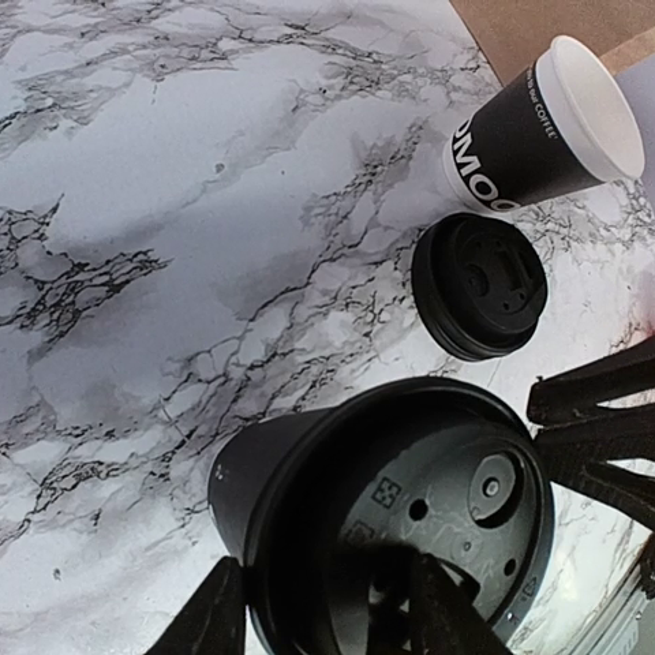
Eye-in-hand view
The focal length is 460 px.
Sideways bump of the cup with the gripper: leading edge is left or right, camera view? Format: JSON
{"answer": "right"}
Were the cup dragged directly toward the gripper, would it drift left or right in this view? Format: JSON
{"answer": "left"}
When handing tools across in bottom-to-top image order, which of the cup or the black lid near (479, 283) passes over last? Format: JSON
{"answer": "the cup"}
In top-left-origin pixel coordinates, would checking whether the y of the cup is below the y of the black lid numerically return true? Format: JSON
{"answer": "yes"}
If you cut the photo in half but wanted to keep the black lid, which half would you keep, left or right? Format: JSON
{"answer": "right"}
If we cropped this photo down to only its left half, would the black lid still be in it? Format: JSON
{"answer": "no"}
